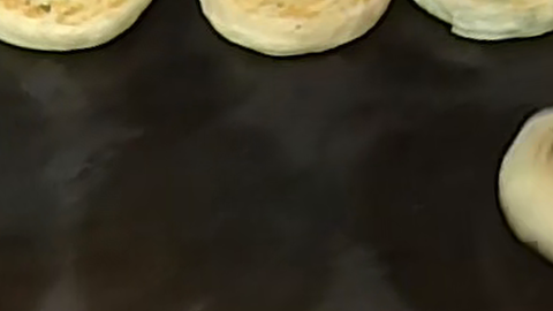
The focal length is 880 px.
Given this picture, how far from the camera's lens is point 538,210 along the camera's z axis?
0.402 metres

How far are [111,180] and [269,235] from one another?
9.1cm

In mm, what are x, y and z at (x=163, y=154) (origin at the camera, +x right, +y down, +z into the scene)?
(-61, 0, 470)

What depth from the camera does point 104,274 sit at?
0.431m

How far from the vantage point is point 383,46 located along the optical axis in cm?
52.4

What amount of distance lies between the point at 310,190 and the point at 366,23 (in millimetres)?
113

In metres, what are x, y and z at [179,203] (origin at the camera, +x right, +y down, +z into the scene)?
(-0.050, 0.024, 0.450)

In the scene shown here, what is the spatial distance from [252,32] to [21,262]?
7.05 inches

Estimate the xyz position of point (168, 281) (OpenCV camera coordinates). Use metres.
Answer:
(-0.052, 0.061, 0.428)

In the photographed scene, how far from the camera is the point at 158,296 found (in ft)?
1.393

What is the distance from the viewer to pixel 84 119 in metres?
0.490

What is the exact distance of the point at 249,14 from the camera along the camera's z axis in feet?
1.630

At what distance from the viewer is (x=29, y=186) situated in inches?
18.31

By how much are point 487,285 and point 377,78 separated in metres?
0.138

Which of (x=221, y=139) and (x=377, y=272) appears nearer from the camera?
(x=377, y=272)

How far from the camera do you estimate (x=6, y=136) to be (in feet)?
1.600

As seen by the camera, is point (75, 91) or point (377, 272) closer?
point (377, 272)

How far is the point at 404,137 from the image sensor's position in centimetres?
48.2

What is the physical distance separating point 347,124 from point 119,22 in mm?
144

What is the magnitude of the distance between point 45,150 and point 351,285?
18.2 centimetres
